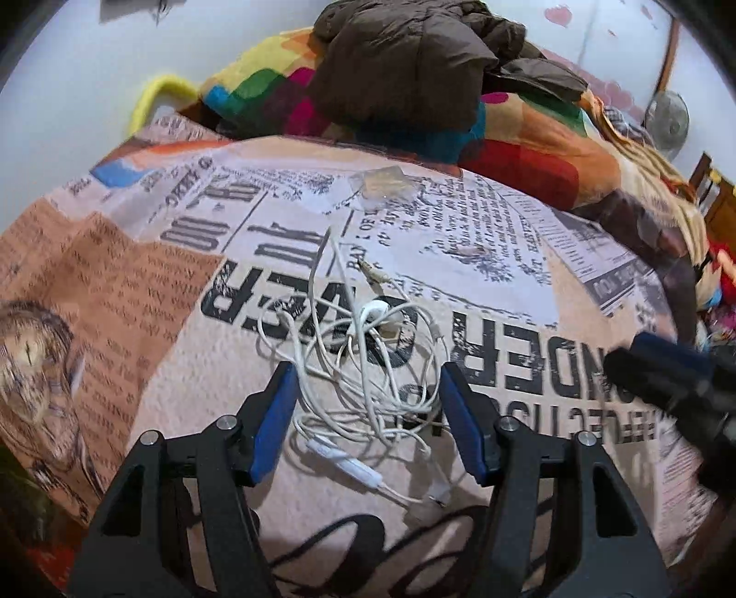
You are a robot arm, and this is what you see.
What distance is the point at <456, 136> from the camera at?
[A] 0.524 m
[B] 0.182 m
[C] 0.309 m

C

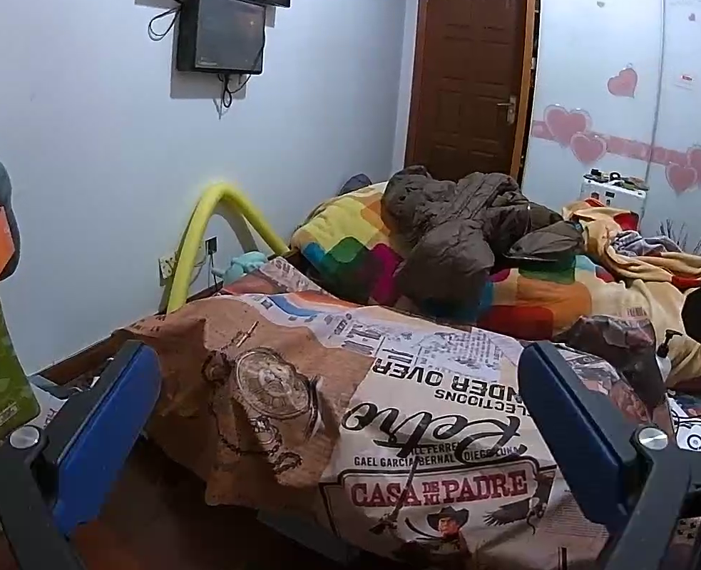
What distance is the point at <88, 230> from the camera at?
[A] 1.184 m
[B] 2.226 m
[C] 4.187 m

A

